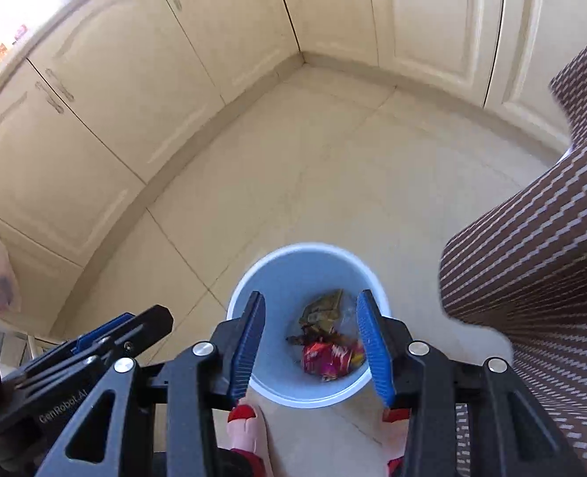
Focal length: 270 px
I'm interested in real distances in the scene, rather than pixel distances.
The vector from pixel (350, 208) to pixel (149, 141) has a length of 70 cm.
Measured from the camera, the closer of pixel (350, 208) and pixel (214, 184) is pixel (350, 208).
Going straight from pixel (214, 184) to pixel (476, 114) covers 90 cm.
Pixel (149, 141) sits 79 cm from the camera.
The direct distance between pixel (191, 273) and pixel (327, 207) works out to 44 cm.
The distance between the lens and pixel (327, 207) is 73 cm.
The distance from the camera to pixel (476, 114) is 66 cm.
